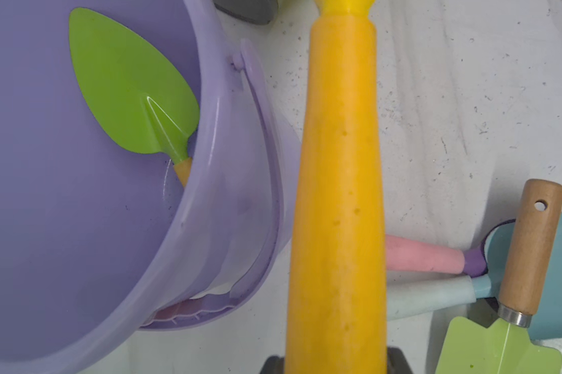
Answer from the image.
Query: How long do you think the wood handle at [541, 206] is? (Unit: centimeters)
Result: Around 7.8 cm long.
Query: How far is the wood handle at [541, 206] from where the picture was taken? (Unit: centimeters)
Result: It's about 21.6 cm away.
